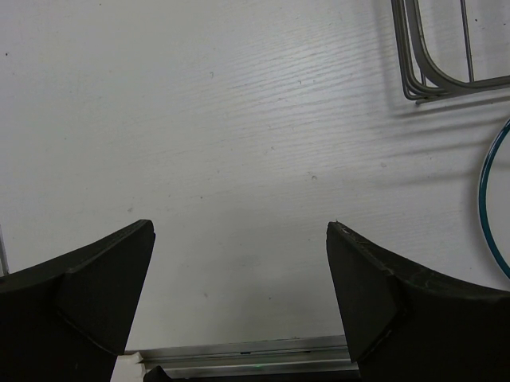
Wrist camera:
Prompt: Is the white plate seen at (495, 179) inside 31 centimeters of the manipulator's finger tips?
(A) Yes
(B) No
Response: A

